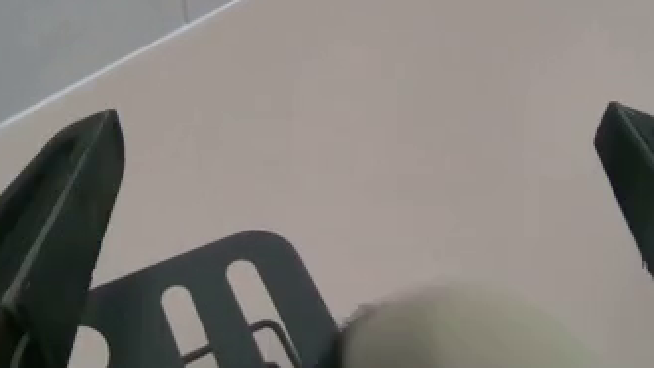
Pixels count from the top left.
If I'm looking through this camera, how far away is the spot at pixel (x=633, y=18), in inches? around 25.3 in
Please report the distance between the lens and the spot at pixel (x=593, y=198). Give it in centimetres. around 45.5 cm
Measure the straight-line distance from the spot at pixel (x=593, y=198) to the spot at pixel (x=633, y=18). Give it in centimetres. around 28.5 cm
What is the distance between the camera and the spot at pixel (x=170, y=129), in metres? around 0.511 m
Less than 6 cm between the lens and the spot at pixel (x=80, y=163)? no
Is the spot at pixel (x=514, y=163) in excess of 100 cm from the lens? no
